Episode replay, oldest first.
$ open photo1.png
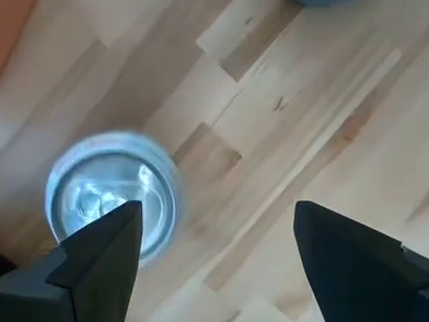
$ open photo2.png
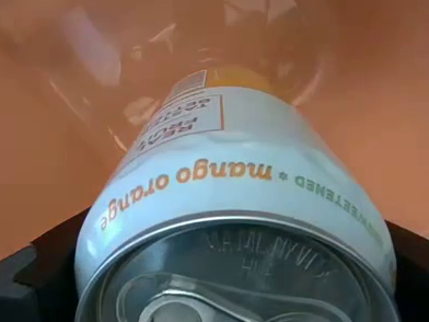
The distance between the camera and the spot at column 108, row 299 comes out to 0.065 m.
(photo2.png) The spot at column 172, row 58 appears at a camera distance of 0.201 m.
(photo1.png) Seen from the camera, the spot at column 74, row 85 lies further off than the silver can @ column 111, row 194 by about 0.106 m.
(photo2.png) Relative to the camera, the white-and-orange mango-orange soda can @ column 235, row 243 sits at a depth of 0.061 m.
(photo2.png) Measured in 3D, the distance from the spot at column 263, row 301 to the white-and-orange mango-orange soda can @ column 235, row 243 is 0.013 m.
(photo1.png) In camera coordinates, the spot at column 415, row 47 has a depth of 0.302 m.
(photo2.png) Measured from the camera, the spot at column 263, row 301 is 0.065 m away.
